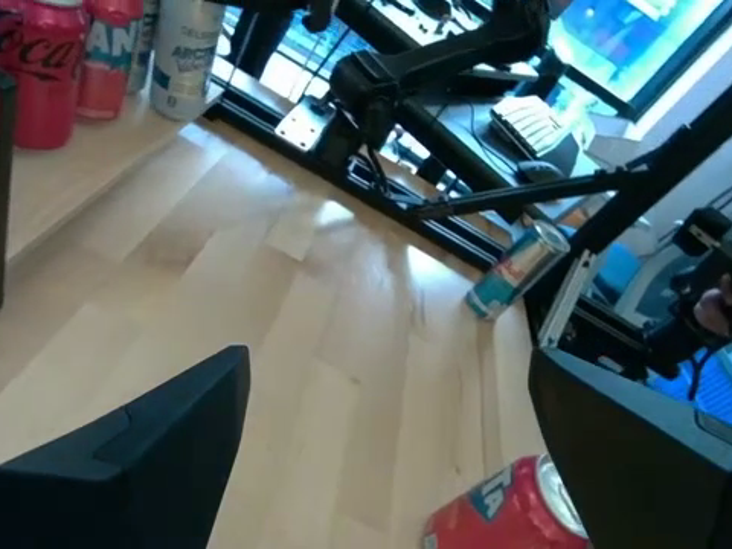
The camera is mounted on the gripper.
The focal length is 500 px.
Query: Camera-to-point at (473, 328) range?
Result: 62.1cm.
Query: How much distance lies between the point at (616, 116) and the point at (473, 328), point to point?
Result: 336.0cm.
Query: Distance of the point at (227, 444) from the lens?
Result: 9.0cm.
Query: the depth at the point at (148, 197)?
Result: 47.7cm.
